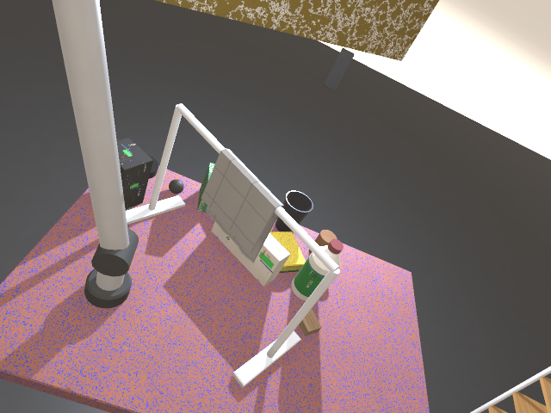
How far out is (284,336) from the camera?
2.340ft

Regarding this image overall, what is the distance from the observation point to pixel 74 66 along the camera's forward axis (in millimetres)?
448

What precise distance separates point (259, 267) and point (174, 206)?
0.25 meters

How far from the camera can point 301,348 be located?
0.82 m

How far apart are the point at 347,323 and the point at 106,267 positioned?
52.3 cm

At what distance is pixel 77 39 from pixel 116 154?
157 mm

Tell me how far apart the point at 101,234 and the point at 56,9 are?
32.0 centimetres

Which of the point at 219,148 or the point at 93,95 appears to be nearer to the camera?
the point at 93,95

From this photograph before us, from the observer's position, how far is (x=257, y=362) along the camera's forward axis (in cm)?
74.6

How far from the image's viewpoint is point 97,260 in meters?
0.65

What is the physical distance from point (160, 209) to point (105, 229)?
0.31 meters

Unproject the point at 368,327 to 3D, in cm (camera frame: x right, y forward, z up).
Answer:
(21.3, 92.0, -27.8)

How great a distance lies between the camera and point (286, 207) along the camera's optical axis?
983mm

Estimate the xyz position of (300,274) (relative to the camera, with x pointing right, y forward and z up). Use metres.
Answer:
(0.056, 0.887, -0.149)

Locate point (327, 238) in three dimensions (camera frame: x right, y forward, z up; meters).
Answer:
(0.127, 0.980, -0.079)

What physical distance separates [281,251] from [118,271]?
1.070 feet

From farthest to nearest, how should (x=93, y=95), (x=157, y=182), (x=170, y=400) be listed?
(x=157, y=182)
(x=170, y=400)
(x=93, y=95)

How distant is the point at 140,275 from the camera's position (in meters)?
0.80

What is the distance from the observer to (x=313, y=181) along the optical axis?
8.991 feet

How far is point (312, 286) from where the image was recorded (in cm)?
87.3

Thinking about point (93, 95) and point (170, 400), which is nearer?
point (93, 95)

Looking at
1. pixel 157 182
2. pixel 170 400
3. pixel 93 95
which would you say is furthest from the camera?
pixel 157 182
